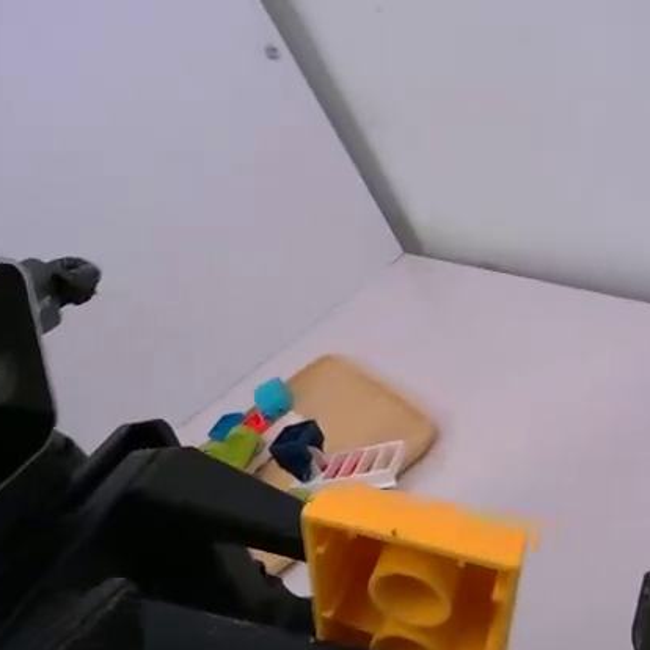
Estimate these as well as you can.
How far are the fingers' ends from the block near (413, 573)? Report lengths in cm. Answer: 0.9 cm
